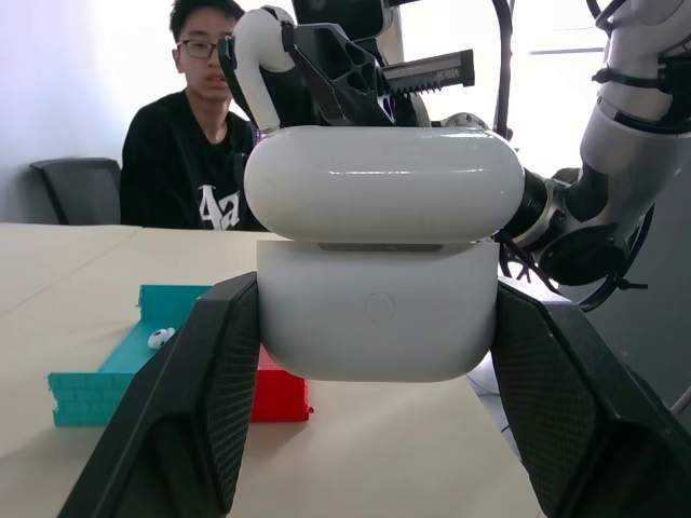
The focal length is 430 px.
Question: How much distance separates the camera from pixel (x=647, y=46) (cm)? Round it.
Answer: Around 25 cm.

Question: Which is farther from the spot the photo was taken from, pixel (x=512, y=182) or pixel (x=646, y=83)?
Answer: The farther one is pixel (x=646, y=83).

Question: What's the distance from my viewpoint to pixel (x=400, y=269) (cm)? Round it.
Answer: I'd say 8 cm.

